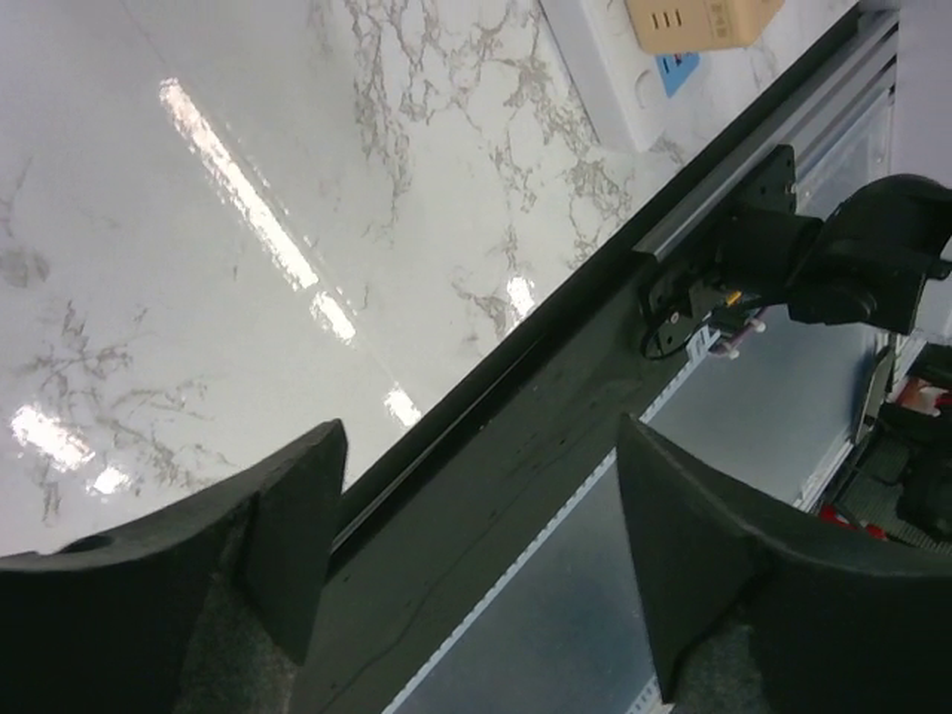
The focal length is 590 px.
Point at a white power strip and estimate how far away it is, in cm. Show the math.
Position in the image: (616, 75)
Opposite edges: (574, 84), (645, 52)
Apparent size = sqrt((645 - 574)^2 + (84 - 52)^2) = 78 px
Physical size ≈ 3.8 cm
Depth = focal length * physical size / apparent size = 590 * 3.8 / 78 = 28.7 cm
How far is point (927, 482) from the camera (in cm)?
297.1
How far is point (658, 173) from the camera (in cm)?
38.7
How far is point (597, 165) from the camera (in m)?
0.348
